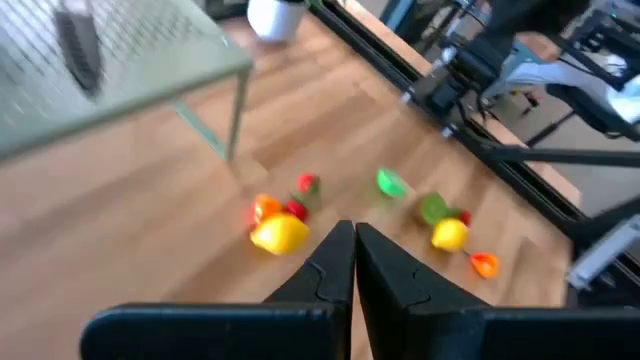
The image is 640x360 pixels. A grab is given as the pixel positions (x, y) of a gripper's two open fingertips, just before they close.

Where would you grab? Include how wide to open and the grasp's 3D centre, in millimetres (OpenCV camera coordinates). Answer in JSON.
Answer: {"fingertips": [[243, 223], [312, 235]], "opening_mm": 82, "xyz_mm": [-49, 55, 374]}

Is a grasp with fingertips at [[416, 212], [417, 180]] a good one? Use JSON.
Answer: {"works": false, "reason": "finger_hits_object"}

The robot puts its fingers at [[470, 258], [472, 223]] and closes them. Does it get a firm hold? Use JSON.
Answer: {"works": false, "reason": "misses"}

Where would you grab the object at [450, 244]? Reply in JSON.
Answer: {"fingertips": [[414, 228], [418, 195]]}

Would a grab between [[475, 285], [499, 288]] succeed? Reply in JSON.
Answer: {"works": false, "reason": "misses"}

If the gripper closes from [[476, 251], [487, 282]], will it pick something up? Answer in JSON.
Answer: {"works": true}

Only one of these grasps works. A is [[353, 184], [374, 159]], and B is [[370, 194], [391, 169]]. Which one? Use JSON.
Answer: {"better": "B", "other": "misses"}

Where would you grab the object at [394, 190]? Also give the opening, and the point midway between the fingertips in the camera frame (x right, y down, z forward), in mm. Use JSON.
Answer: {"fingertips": [[373, 167], [407, 202]], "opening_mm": 73, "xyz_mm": [103, 3, 489]}

